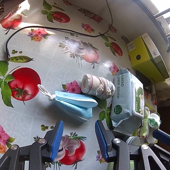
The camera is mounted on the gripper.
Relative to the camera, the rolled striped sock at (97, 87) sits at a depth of 194 millimeters.
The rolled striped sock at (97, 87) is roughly 44 millimeters across.
